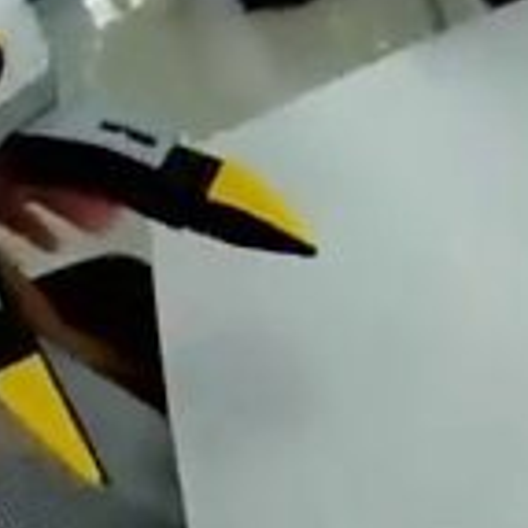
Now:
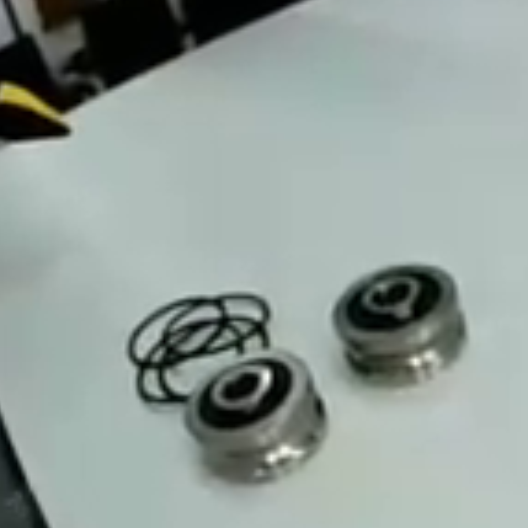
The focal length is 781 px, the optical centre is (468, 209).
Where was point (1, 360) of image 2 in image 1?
out of view
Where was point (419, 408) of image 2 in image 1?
out of view
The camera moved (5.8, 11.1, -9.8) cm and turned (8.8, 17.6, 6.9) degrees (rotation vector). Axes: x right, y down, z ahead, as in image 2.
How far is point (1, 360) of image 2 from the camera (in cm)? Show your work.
In image 1: out of view, so can't triangulate
Depth ≈ 30.0 cm
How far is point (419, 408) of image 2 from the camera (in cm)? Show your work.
In image 1: out of view, so can't triangulate
Depth ≈ 22.9 cm
